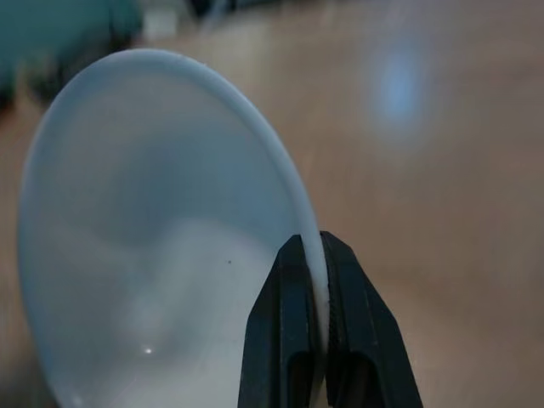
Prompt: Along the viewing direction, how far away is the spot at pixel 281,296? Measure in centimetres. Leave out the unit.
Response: 7.2

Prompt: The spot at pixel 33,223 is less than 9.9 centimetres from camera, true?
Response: Nope.

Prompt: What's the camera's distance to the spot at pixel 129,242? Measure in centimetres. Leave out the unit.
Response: 14.8

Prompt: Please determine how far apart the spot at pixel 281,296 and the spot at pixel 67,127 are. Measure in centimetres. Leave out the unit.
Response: 10.8

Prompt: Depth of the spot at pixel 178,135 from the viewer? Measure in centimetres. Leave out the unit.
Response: 12.4

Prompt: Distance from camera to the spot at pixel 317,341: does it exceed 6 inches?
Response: Nope.

